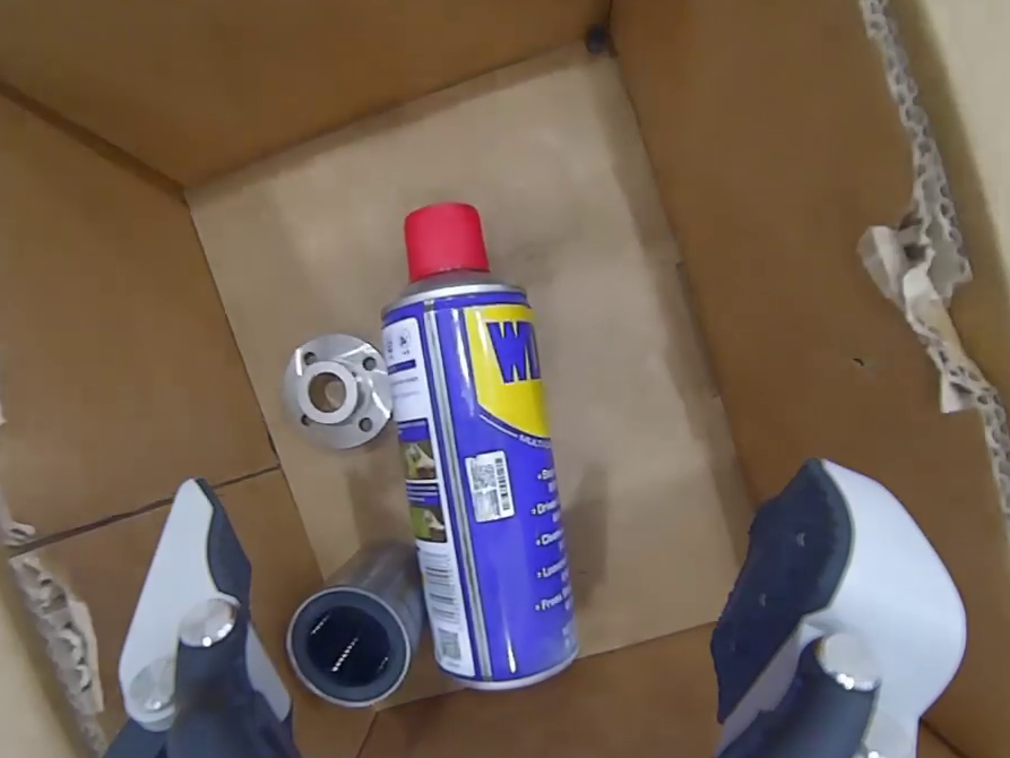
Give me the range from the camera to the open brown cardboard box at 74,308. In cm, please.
17.5
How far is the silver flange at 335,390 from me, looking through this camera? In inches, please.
10.5
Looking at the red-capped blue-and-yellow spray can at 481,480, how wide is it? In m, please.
0.059
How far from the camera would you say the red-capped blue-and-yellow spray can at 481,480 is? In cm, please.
20.5
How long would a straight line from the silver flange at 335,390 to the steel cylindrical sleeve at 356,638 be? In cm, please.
11.7
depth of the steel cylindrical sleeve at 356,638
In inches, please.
8.9
